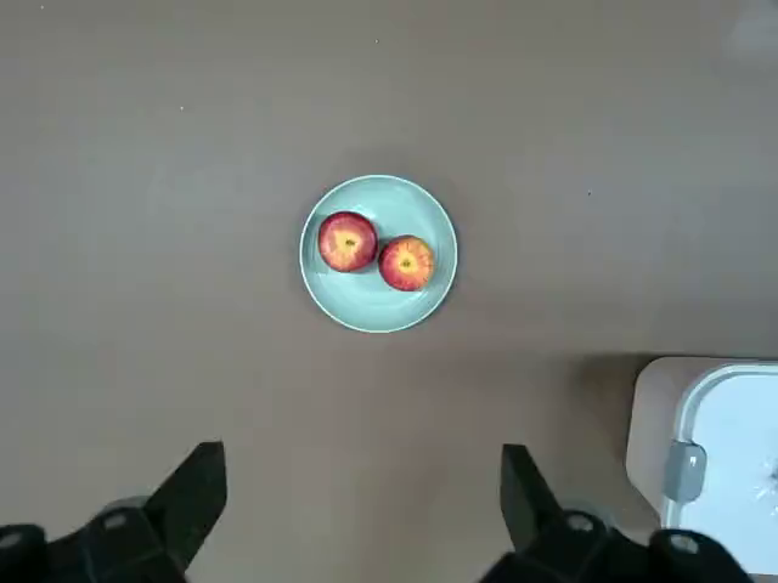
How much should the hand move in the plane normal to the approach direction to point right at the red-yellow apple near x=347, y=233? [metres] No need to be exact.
Go 0.05 m left and 0.07 m up.

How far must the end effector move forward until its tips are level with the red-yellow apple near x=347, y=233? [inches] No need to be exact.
Roughly 16 in.

